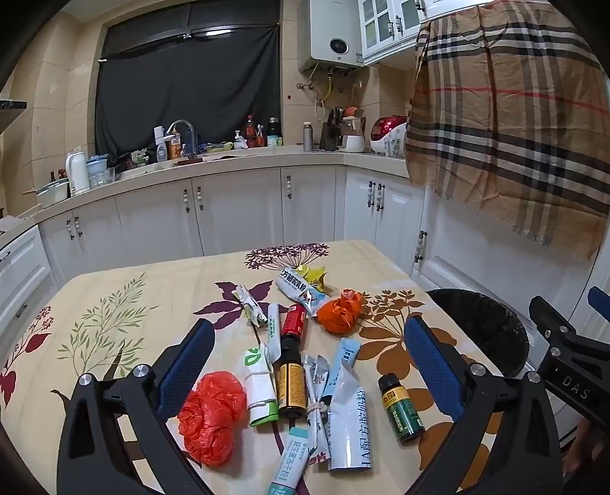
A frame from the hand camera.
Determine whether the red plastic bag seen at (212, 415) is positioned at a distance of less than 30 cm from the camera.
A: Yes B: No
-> A: Yes
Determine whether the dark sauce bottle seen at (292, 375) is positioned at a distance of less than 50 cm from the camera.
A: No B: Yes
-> B: Yes
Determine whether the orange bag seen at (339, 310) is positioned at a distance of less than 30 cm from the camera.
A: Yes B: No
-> A: Yes
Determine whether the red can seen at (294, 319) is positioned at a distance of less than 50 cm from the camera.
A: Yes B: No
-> A: Yes
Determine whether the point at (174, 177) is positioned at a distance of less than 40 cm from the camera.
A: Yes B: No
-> B: No
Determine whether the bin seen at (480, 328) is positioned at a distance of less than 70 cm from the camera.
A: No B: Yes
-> B: Yes
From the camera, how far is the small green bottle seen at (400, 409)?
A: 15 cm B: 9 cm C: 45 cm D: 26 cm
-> A: 15 cm
